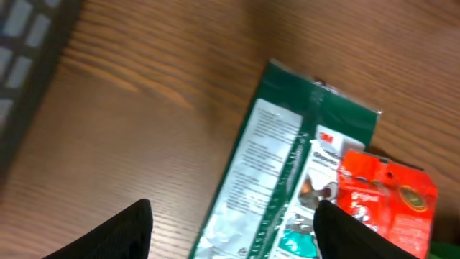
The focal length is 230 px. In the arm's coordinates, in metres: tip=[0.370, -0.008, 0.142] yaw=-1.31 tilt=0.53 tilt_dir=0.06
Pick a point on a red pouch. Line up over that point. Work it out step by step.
Red pouch: at (385, 198)
Spot straight below the gripper: (211, 169)
Error right in the image ≈ 0.170 m
Error up in the image ≈ -0.025 m
Image right, in the arm's axes = (cos(yaw), sin(yaw)) = (cos(-1.31), sin(-1.31)) = (0.258, -0.966)
Image up, in the arm's axes = (-sin(yaw), cos(yaw)) = (0.966, 0.258)
Move = error right × image right + error up × image up = 0.170 × (0.258, -0.966) + (-0.025) × (0.966, 0.258) = (0.020, -0.171) m
Goal = tip + move = (0.370, -0.008) + (0.020, -0.171) = (0.390, -0.179) m
Distance to move = √(0.020² + (-0.171)²) = 0.172 m
Lined up to begin with (within 0.02 m)? 0.172 ≥ 0.02, so no
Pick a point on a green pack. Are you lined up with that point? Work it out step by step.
Green pack: at (279, 165)
Spot straight below the gripper: (211, 169)
Error right in the image ≈ 0.069 m
Error up in the image ≈ 0.005 m
Image right, in the arm's axes = (cos(yaw), sin(yaw)) = (cos(-1.31), sin(-1.31)) = (0.258, -0.966)
Image up, in the arm's axes = (-sin(yaw), cos(yaw)) = (0.966, 0.258)
Move = error right × image right + error up × image up = 0.069 × (0.258, -0.966) + 0.005 × (0.966, 0.258) = (0.023, -0.065) m
Goal = tip + move = (0.370, -0.008) + (0.023, -0.065) = (0.393, -0.073) m
Distance to move = √(0.023² + (-0.065)²) = 0.069 m
Lined up (within 0.02 m)? 0.069 ≥ 0.02, so no
